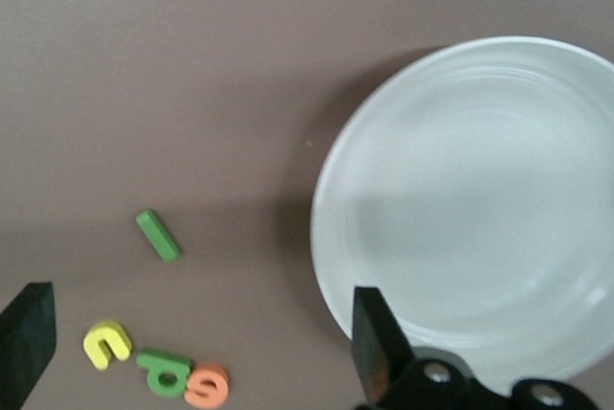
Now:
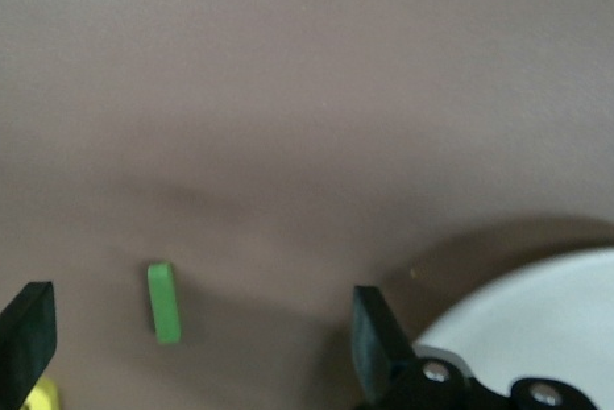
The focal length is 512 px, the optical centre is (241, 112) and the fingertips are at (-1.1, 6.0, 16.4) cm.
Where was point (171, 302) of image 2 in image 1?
[161, 233]
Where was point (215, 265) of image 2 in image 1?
[179, 196]
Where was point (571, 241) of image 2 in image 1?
[411, 57]
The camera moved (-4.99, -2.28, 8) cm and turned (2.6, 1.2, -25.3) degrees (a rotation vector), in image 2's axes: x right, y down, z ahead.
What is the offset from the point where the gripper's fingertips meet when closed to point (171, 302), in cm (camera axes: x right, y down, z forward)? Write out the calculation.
Same point in image 1: (161, 233)
Lens distortion: small
Without the rotation = (161, 233) rotated by (-2.6, -1.2, 25.3) degrees = (100, 209)
Parallax in y = 209 - 302 = -93 px
Pixels from centre = 209 - 112 = 97 px
Depth = (focal length × move down - pixels from centre × move ahead) / parallax = (512 × (-2.28) - 97 × 8) / (-93) = (-1167.36 - 776) / (-93) = -1943.36 / (-93) = 20.9 cm
Right of the camera = (x - centre x) × depth / focal length = (171 - 241) × 20.9 / 512 = -2.9 cm
Down from the camera = (y - centre y) × depth / focal length = (302 - 112) × 20.9 / 512 = 7.8 cm
From the fingertips = (right, down, depth) - fingertips = (-2.9, 7.8, 20.9) - (-1.1, 6.0, 16.4) = (-1.8, 1.8, 4.5) cm
If I closed now, would that point be between the fingertips? no
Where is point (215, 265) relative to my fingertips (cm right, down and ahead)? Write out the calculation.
Same point in image 1: (179, 196)
Lens distortion: small
Without the rotation = (179, 196) rotated by (-2.6, -1.2, 25.3) degrees = (133, 182)
Parallax in y = 182 - 265 = -83 px
Pixels from centre = 182 - 112 = 70 px
Depth = (focal length × move down - pixels from centre × move ahead) / parallax = (512 × (-2.28) - 70 × 8) / (-83) = (-1167.36 - 560) / (-83) = -1727.36 / (-83) = 20.8 cm
Right of the camera = (x - centre x) × depth / focal length = (215 - 241) × 20.8 / 512 = -1.1 cm
Down from the camera = (y - centre y) × depth / focal length = (265 - 112) × 20.8 / 512 = 6.2 cm
From the fingertips = (right, down, depth) - fingertips = (-1.1, 6.2, 20.8) - (-1.1, 6.0, 16.4) = (0.0, 0.2, 4.4) cm
If I closed now, would that point be between the fingertips? no
